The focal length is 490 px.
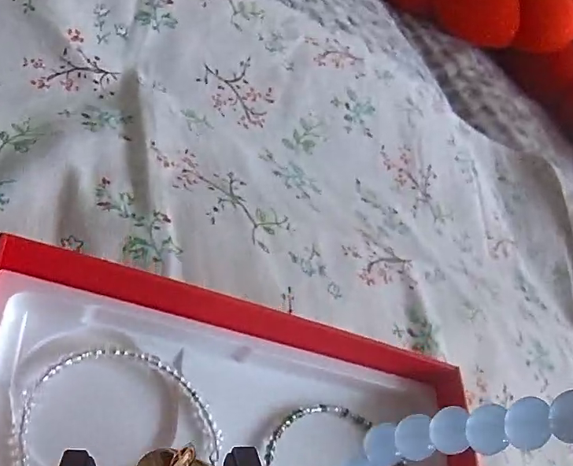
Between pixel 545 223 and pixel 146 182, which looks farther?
pixel 545 223

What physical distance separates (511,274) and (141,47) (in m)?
0.351

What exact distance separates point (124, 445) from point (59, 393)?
0.082 feet

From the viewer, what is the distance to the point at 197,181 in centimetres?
30.1

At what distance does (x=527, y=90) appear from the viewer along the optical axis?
810 mm

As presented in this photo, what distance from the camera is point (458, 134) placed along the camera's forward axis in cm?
52.8

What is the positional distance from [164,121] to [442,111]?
30.0cm

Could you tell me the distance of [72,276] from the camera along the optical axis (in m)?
0.167

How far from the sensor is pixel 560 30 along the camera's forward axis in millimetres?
742

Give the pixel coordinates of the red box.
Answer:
(323, 334)

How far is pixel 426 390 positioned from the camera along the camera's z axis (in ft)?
0.745

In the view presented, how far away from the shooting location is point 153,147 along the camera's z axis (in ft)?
0.984

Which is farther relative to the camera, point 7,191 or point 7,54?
point 7,54

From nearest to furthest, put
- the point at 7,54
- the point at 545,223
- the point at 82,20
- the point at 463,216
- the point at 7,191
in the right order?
the point at 7,191 < the point at 7,54 < the point at 82,20 < the point at 463,216 < the point at 545,223

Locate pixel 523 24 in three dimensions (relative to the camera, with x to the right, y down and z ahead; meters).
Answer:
(0.345, -0.299, 0.741)

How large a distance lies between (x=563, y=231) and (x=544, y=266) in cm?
5.0

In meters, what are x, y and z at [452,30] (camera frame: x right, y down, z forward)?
(0.248, -0.292, 0.779)

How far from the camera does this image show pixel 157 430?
0.547 feet
